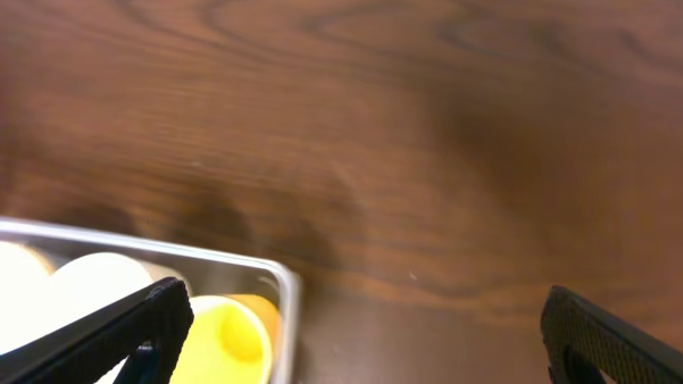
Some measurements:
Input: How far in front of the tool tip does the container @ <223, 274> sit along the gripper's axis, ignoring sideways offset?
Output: 180 millimetres
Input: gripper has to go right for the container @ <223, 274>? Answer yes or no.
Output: no
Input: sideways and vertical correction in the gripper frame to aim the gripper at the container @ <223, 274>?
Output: left 119 millimetres, down 135 millimetres
